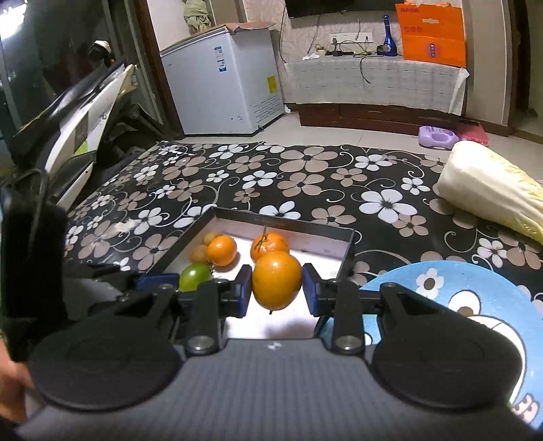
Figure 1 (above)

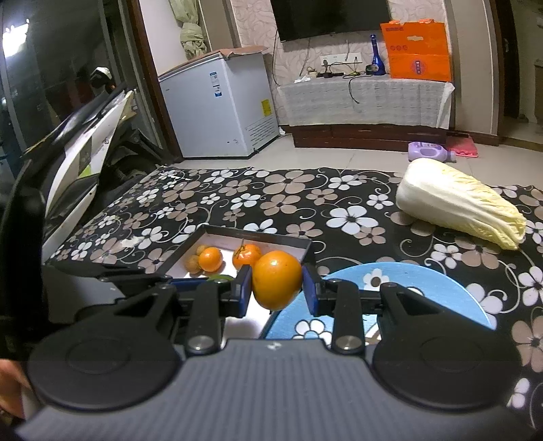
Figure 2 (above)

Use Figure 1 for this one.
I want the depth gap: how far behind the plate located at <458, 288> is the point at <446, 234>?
7.5 cm
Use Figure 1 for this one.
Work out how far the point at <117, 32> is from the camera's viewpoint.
158.8 cm
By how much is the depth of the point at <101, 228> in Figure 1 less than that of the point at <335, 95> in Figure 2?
116.1 cm
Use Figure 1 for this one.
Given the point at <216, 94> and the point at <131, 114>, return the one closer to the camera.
The point at <131, 114>
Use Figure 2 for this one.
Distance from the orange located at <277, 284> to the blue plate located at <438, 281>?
17.9 cm
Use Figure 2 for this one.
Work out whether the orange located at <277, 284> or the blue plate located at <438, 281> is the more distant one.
The blue plate
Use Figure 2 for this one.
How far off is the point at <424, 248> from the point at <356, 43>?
192.2 cm
